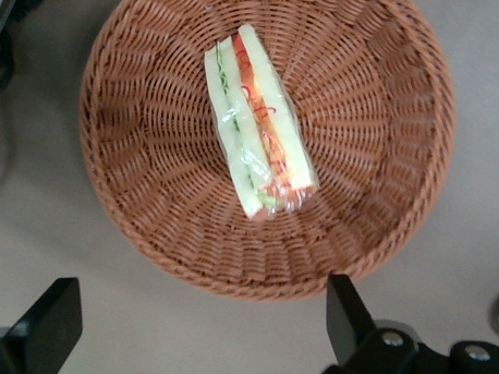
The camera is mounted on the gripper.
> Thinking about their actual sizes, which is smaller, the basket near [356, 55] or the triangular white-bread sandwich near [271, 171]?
triangular white-bread sandwich
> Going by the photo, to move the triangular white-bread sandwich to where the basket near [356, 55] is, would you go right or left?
right
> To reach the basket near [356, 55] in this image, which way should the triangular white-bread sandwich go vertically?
up
